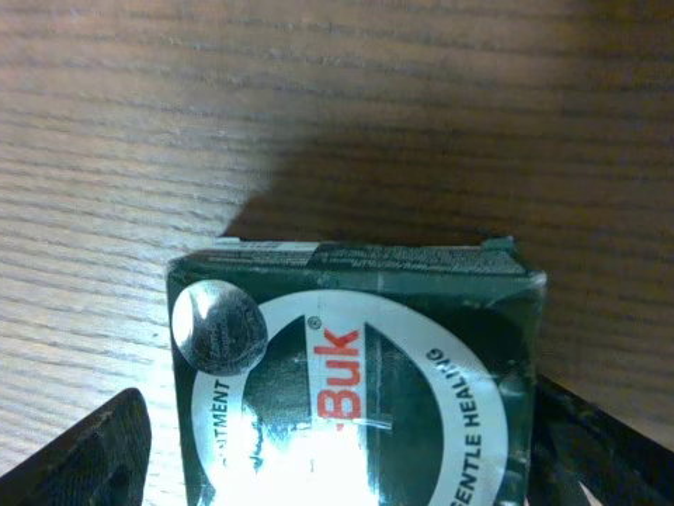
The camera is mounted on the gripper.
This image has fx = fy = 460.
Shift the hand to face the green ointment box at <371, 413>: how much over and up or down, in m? You'd go 0.010 m right and 0.014 m up.
